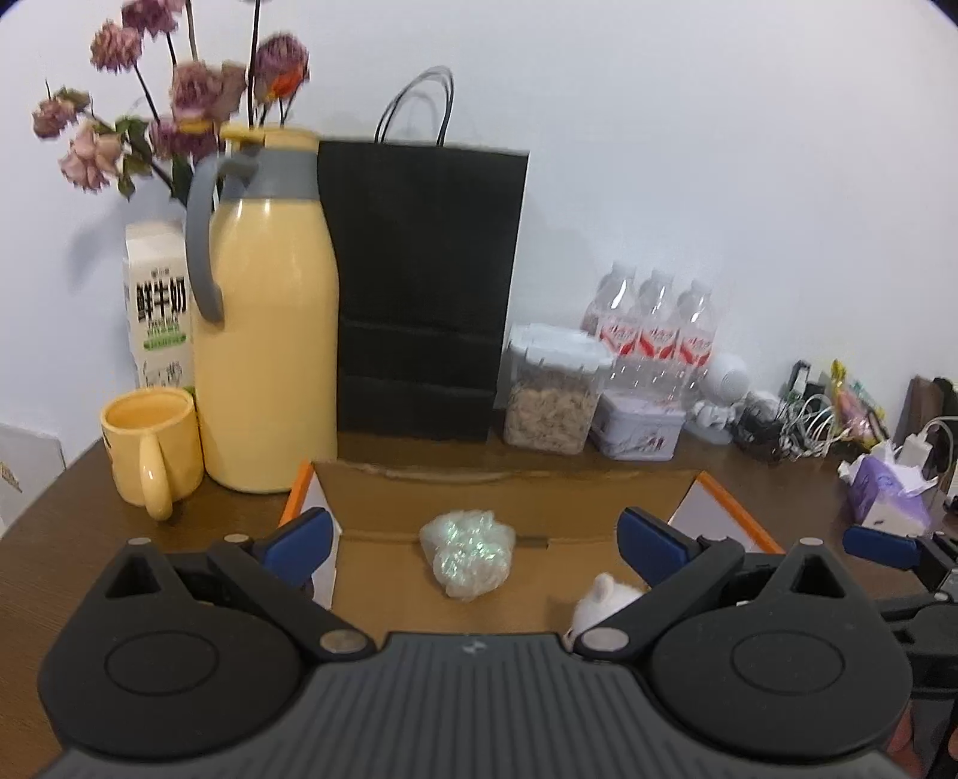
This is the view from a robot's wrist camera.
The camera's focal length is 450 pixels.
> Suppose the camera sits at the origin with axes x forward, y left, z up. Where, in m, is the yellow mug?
[0.279, 0.252, -0.036]
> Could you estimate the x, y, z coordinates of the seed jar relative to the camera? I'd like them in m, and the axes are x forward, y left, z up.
[0.489, -0.084, 0.012]
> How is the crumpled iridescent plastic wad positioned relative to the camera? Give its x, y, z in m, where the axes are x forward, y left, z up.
[0.277, 0.006, -0.099]
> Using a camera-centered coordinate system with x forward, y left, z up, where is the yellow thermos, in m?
[0.318, 0.165, 0.052]
